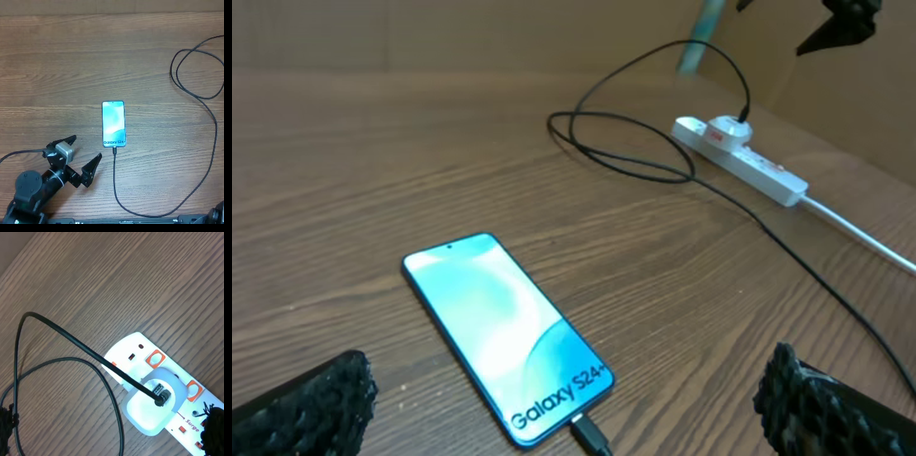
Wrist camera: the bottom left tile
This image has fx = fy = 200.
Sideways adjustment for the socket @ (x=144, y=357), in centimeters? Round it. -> 4 centimeters to the right
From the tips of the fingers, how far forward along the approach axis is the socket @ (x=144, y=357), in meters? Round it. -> 0.15 meters
